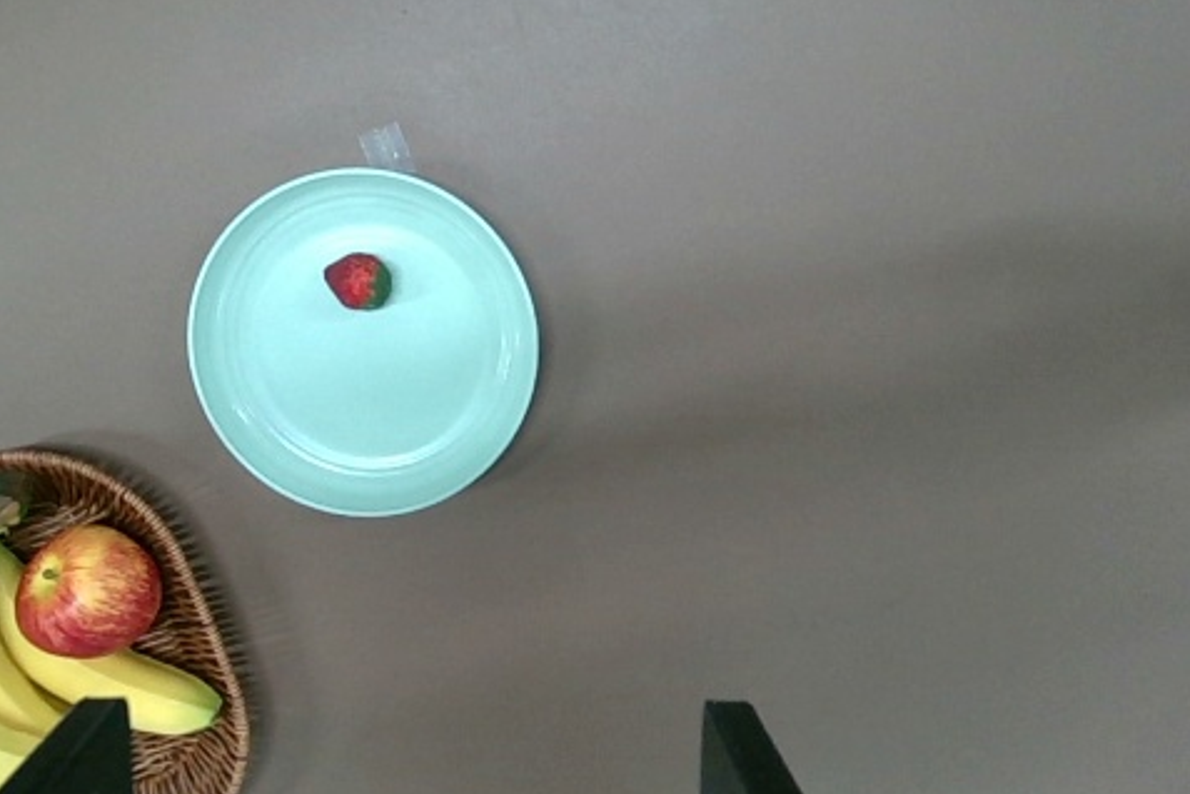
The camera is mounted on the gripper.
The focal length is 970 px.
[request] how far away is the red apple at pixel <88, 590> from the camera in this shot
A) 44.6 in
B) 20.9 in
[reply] B
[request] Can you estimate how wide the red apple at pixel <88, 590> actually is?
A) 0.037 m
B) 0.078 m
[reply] B
